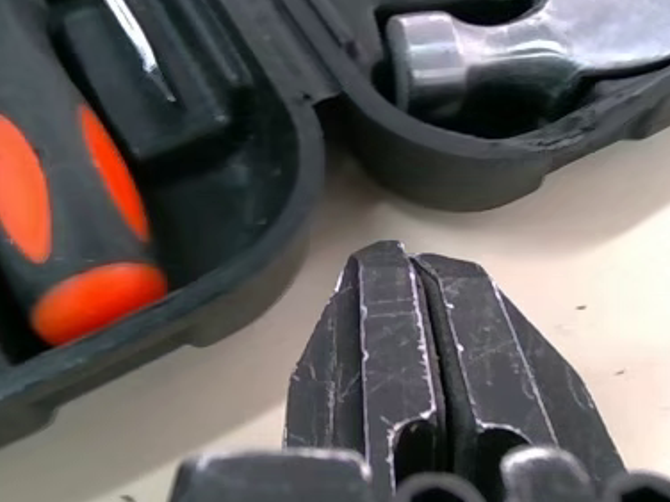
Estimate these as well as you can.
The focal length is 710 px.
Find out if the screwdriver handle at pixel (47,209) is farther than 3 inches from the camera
yes
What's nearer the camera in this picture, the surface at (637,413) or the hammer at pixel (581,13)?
the surface at (637,413)
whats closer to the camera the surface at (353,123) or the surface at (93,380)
the surface at (93,380)
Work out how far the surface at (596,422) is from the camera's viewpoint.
2.6 inches
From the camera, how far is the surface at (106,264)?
4.6 inches
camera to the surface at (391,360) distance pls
2.8 inches
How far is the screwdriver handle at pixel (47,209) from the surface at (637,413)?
4.3 inches
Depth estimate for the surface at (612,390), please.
5.1 inches
